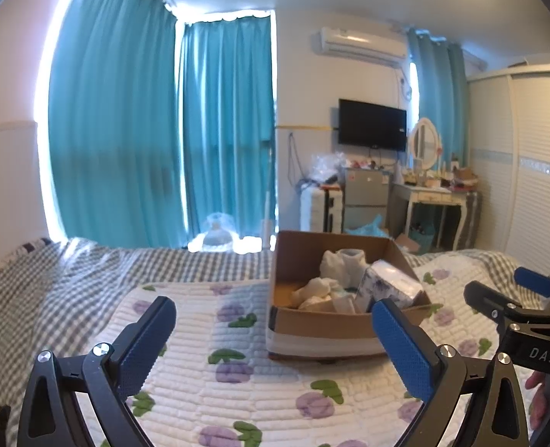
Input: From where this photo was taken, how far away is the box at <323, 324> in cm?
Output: 24 cm
